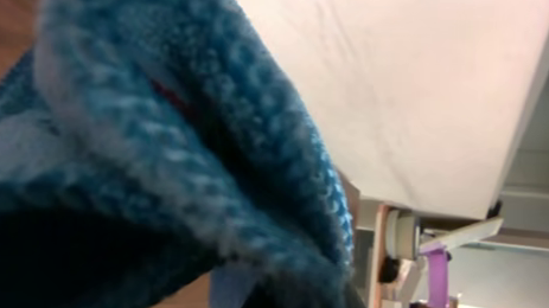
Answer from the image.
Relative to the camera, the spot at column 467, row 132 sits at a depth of 63.4 centimetres.
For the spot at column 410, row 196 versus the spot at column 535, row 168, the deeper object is the spot at column 535, row 168.
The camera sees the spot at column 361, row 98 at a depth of 57.0 centimetres.
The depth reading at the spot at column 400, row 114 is 60.5 centimetres.
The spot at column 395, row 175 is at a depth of 98.8 centimetres.
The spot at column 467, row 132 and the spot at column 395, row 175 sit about 36.7 centimetres from each other.
